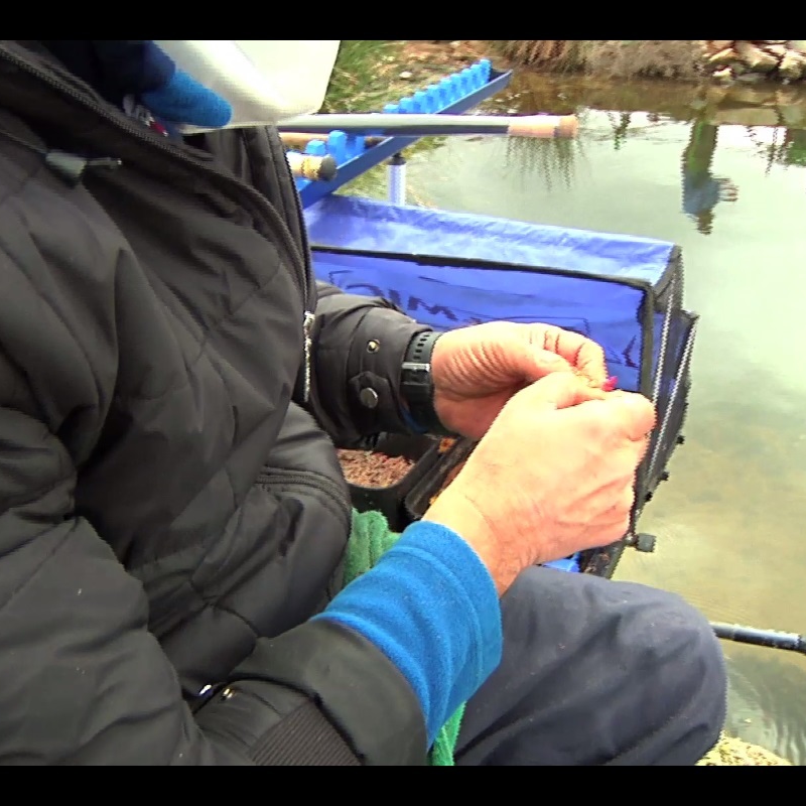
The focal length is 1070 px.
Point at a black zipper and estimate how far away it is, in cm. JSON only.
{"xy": [194, 164], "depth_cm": 70.3}
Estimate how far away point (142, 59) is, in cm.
64.4
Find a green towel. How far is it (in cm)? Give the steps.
Pixel: (355, 566)
Endpoints: (355, 510), (450, 765)
Size in pixels = √((450 - 355)² + (765 - 510)²) = 272 px
Actual size ≈ 24.1 cm
Distance from the camera = focal length · actual size / size in pixels = 1070 · 24.1 / 272 = 94.8 cm
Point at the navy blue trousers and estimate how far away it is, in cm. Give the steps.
Pixel: (596, 678)
Endpoints: (475, 694), (722, 666)
Size in pixels = √((722 - 475)² + (694 - 666)²) = 249 px
Actual size ≈ 21.5 cm
Distance from the camera = focal length · actual size / size in pixels = 1070 · 21.5 / 249 = 92.4 cm
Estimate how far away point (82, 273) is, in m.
0.612
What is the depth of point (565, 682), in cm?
92.2
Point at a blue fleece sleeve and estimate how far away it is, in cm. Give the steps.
Pixel: (428, 617)
Endpoints: (400, 537), (461, 701)
Size in pixels = √((461 - 400)² + (701 - 537)²) = 175 px
Actual size ≈ 12.2 cm
Distance from the camera = focal length · actual size / size in pixels = 1070 · 12.2 / 175 = 74.6 cm
